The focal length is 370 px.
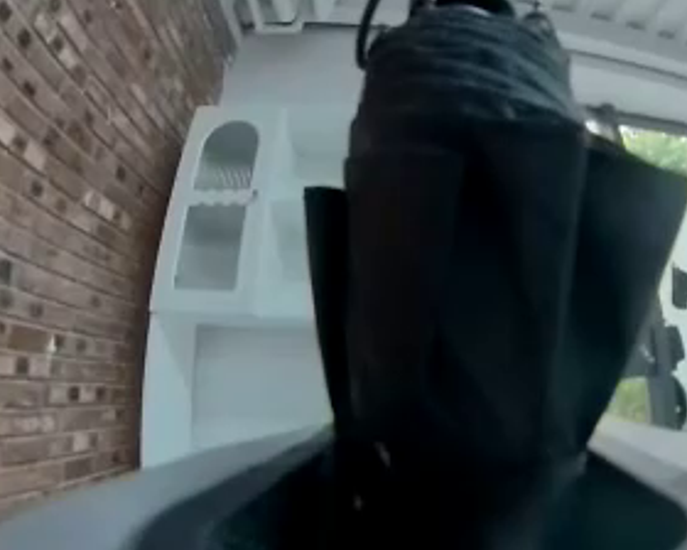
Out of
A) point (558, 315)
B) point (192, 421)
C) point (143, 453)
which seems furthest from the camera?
point (192, 421)

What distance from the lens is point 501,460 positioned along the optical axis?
0.220ft

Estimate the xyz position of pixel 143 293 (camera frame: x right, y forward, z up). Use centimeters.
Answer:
(-61.3, 111.8, -6.2)

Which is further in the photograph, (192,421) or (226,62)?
(226,62)

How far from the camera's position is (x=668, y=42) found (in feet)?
4.323

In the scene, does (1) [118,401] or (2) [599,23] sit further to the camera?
(2) [599,23]

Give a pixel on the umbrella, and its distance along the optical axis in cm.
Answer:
(469, 357), 6.7 cm

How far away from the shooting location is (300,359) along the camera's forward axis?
1.180m

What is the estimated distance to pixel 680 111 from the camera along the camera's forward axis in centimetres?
151.7

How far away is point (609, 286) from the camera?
6.0cm

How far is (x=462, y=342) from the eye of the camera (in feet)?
0.220

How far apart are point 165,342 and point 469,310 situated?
1.077 m

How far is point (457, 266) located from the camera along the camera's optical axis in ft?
0.217

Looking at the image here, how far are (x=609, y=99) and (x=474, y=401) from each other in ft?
7.681

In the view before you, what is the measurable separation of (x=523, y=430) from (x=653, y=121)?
2.624 m

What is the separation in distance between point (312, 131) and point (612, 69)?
159.6 cm

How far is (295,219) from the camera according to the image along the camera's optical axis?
112.5cm

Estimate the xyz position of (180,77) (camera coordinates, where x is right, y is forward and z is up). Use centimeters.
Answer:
(-59.1, 117.5, 66.1)
